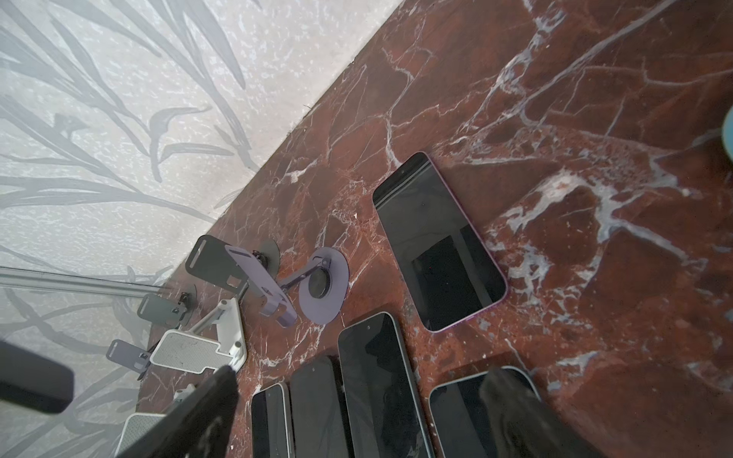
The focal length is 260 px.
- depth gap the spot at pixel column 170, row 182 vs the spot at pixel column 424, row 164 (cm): 30.5
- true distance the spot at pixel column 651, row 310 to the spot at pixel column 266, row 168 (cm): 51.6
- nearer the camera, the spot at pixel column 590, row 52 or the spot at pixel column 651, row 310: spot at pixel column 651, row 310
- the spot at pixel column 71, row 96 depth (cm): 39.4
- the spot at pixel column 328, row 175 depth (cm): 35.9
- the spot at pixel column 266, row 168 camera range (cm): 49.9
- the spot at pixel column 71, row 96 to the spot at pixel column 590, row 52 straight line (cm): 64.8
